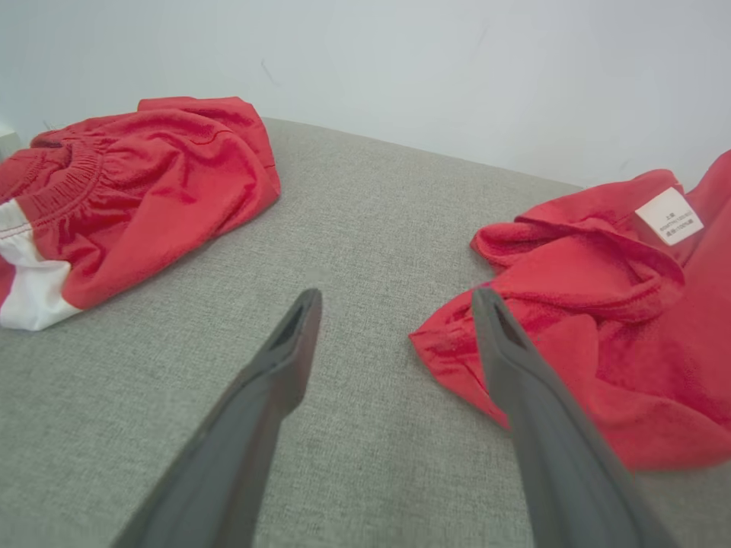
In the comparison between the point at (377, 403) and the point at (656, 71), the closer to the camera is the point at (377, 403).
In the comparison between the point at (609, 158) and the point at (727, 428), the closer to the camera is the point at (727, 428).
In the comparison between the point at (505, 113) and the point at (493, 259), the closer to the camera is the point at (493, 259).
